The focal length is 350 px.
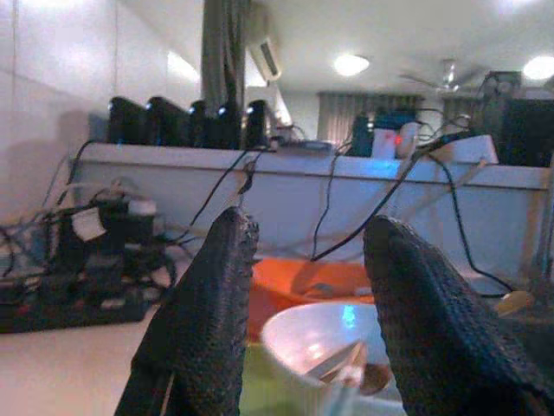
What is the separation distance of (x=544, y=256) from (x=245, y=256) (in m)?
0.663

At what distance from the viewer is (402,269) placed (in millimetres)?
75

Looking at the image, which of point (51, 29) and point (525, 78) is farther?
point (525, 78)

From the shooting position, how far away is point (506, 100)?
0.699m

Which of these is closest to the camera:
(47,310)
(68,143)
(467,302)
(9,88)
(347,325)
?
(467,302)

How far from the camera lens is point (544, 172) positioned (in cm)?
58.8

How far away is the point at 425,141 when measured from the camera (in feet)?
2.212

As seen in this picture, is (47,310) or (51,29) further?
(51,29)

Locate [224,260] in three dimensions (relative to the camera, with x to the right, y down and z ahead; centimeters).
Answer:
(-1.2, 1.1, 7.4)

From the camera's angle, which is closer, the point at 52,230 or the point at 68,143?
the point at 52,230

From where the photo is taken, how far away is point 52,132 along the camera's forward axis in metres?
0.679

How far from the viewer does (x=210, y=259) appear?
7.4 cm

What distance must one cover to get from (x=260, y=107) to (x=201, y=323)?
0.688 meters

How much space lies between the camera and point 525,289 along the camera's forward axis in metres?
0.591

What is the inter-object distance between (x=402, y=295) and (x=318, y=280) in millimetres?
477

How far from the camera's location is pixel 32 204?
2.107ft

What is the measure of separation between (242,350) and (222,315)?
1.1 centimetres

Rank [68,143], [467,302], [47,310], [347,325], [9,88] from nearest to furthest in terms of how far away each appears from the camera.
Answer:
1. [467,302]
2. [347,325]
3. [47,310]
4. [9,88]
5. [68,143]

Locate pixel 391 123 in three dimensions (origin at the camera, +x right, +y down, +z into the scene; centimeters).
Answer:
(22.0, -17.0, 67.9)

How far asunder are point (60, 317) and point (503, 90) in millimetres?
951

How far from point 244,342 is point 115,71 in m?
0.958

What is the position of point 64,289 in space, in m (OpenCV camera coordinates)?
(-0.270, 0.099, 0.430)

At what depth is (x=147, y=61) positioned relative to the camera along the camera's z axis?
99.3cm
